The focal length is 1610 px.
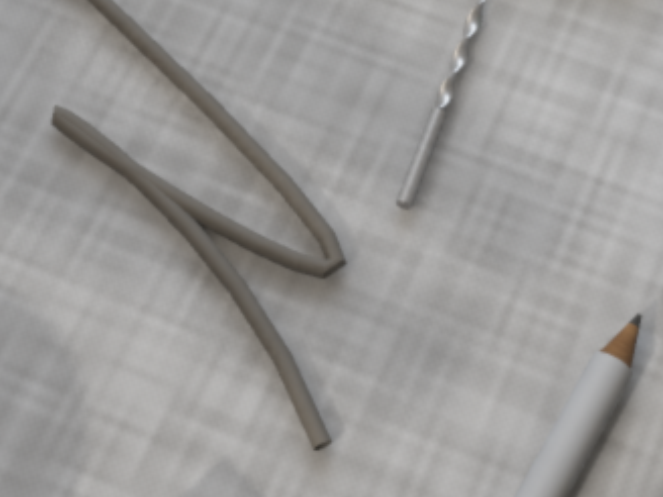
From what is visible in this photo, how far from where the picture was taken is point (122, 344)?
421 millimetres

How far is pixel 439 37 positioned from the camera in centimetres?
45.0

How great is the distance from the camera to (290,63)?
0.449 m

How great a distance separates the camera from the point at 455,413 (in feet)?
1.343
